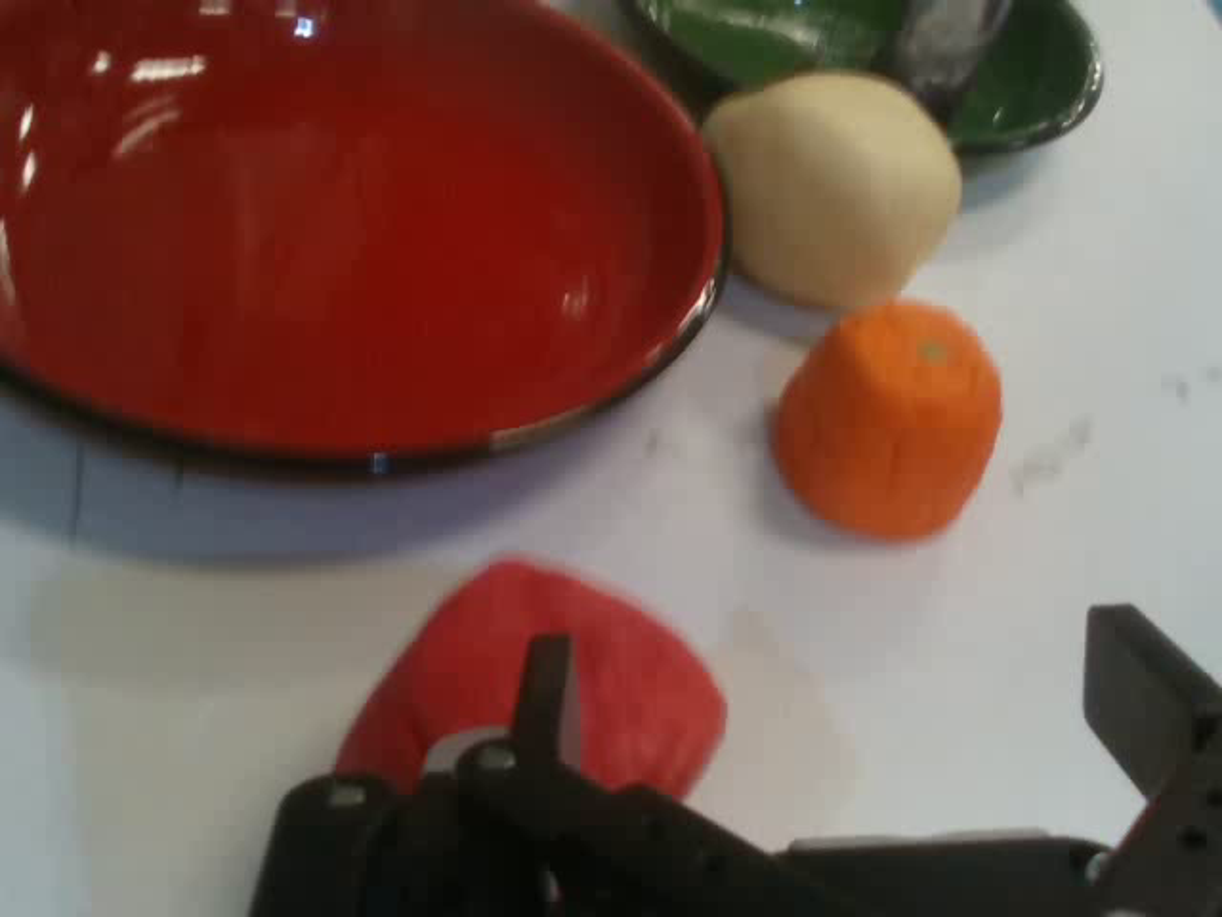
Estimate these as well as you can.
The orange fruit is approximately 2.3in in width.
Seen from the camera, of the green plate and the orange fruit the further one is the green plate.
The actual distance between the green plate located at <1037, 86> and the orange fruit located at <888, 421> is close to 10.8in.
